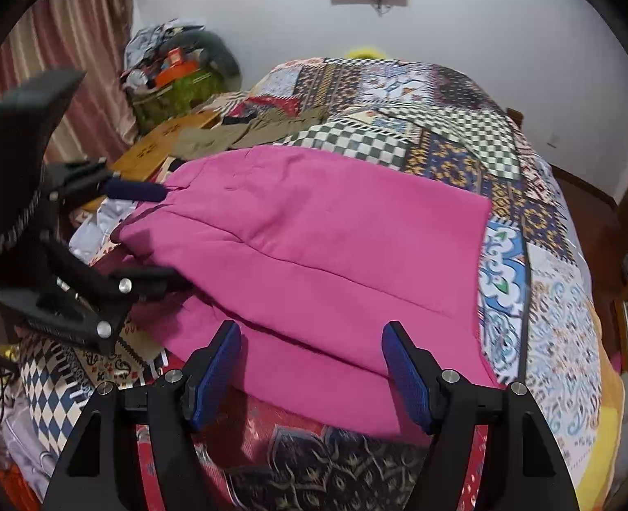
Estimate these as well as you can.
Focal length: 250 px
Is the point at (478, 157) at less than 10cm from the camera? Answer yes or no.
no
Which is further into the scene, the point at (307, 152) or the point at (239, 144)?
point at (239, 144)
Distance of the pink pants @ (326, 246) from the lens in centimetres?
16.5
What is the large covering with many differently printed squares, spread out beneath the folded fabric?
A patchwork bedspread
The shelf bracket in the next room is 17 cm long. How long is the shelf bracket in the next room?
17 cm
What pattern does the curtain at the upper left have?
Vertical stripes
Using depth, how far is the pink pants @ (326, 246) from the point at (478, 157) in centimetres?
36.6
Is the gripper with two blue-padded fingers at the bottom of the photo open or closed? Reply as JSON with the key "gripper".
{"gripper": "open"}
